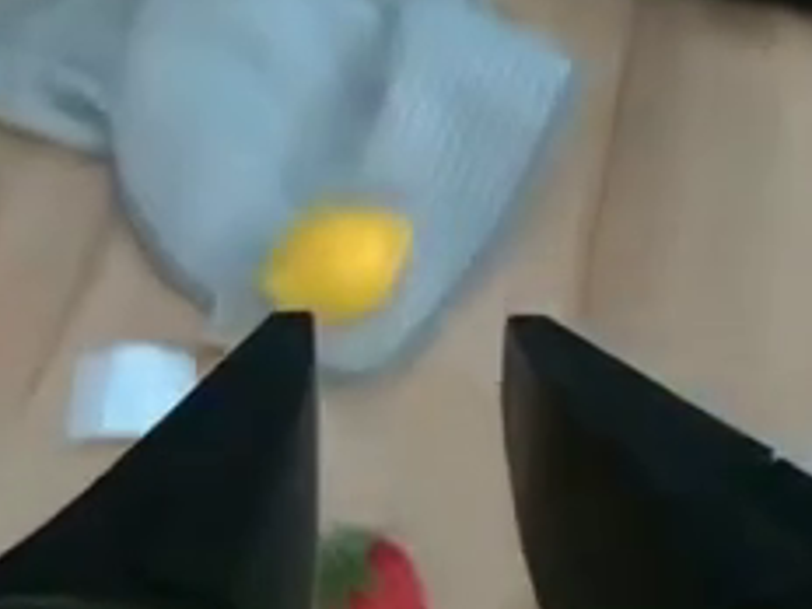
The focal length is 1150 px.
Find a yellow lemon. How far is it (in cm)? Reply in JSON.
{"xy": [330, 271], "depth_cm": 41.7}
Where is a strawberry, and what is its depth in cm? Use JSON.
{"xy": [372, 579], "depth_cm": 34.8}
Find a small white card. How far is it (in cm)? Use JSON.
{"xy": [131, 379], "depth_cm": 40.8}
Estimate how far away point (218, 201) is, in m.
0.449
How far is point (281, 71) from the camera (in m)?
0.483
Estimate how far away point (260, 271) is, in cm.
43.5
